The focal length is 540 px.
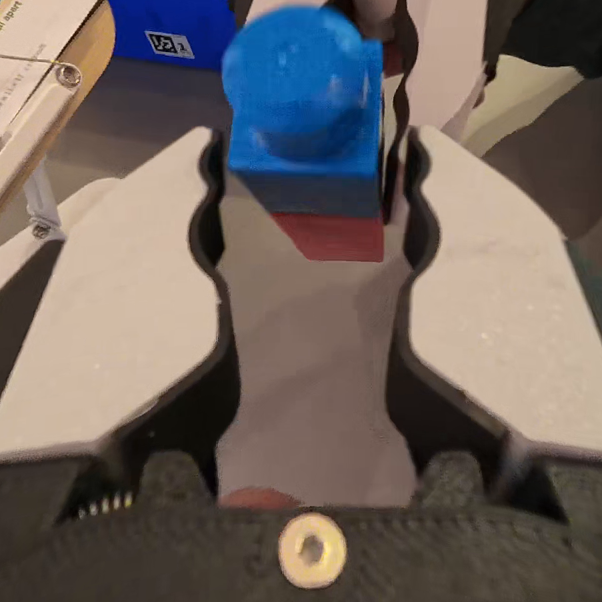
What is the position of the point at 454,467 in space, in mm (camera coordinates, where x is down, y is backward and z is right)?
(17, -64, 17)

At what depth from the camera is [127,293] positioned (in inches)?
3.27

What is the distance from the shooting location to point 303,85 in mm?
87

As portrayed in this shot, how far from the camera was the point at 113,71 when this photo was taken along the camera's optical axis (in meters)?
0.484

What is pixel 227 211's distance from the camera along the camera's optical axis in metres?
0.422

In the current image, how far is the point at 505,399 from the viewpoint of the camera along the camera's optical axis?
70mm

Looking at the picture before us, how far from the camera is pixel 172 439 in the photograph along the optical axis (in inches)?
2.94

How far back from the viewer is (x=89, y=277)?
0.280 ft

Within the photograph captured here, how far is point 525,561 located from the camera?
0.179 ft

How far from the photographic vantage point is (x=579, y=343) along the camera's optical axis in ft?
0.247
